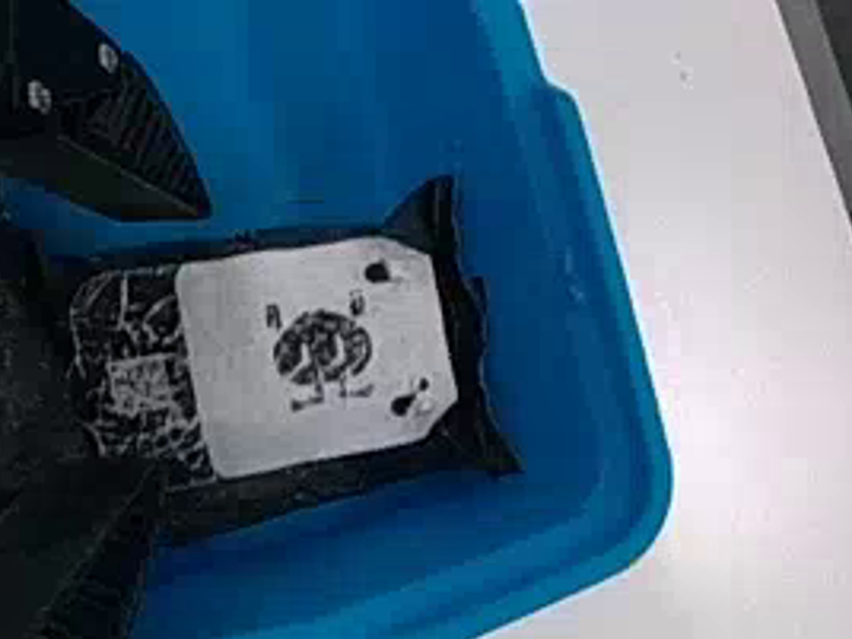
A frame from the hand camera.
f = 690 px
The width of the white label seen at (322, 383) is 66 mm.
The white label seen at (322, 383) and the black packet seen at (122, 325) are 51 mm apart.
